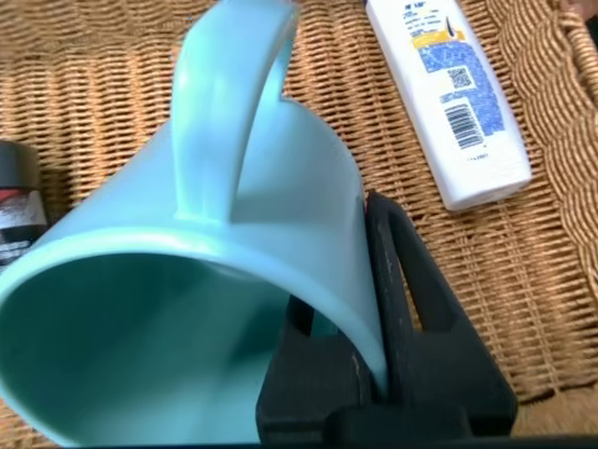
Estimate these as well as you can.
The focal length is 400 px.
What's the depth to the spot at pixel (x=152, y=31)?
11.2 inches
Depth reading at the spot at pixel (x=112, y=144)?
10.6 inches
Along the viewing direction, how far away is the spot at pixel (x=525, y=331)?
8.7 inches
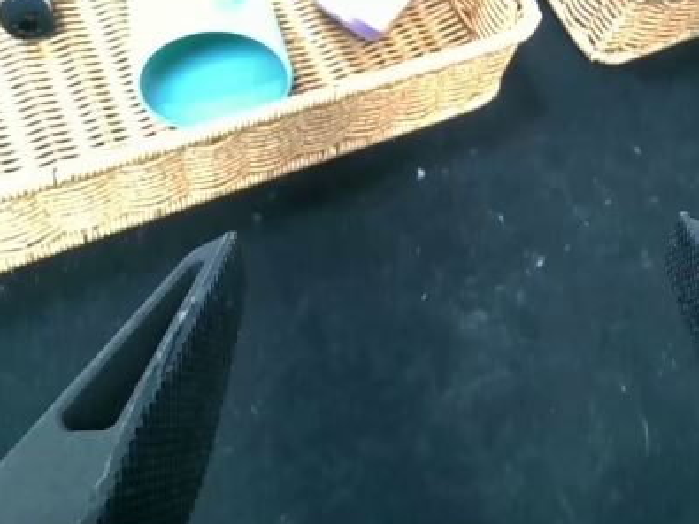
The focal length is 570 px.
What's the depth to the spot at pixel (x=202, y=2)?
10.6 inches
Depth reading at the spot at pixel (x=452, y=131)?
14.3 inches
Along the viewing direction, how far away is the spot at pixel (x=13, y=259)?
11.8 inches
